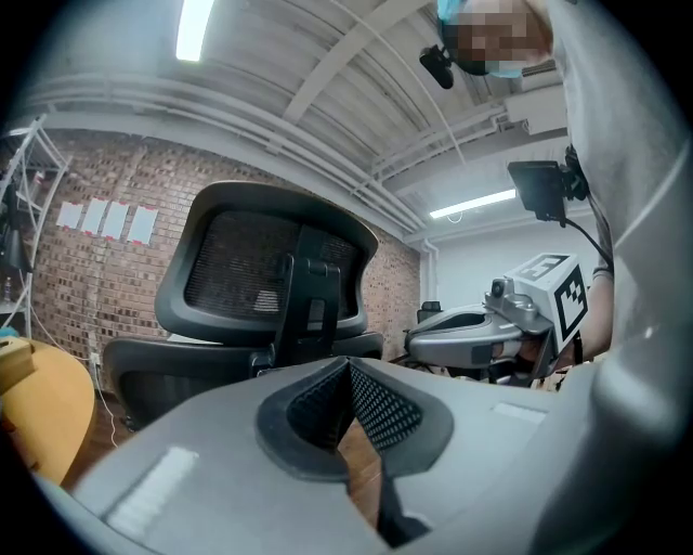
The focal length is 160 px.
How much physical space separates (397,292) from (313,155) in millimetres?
2486

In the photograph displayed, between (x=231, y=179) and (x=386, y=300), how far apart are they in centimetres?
263.3

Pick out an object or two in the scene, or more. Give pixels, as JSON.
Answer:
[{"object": "chair", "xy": [265, 286]}]

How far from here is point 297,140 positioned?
1.498 metres

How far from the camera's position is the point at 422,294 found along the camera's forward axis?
351.1 cm

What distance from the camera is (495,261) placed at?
237.9 cm

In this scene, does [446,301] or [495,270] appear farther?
[446,301]

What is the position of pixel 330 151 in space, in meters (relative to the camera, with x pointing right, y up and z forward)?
(-0.153, 1.284, 1.420)

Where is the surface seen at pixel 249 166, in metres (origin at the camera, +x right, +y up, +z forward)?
(-1.001, 1.156, 1.366)

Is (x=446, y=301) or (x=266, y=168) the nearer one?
(x=266, y=168)

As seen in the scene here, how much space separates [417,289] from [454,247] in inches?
47.15

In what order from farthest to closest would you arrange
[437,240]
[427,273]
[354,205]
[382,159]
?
[427,273] > [437,240] > [354,205] > [382,159]

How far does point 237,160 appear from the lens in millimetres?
1281

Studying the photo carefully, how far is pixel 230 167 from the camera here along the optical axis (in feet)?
4.057

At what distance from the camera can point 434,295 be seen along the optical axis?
309.5cm

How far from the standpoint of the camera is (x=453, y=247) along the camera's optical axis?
2.987 meters

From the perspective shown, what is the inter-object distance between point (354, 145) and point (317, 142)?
2.121ft

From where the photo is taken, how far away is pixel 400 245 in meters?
3.110
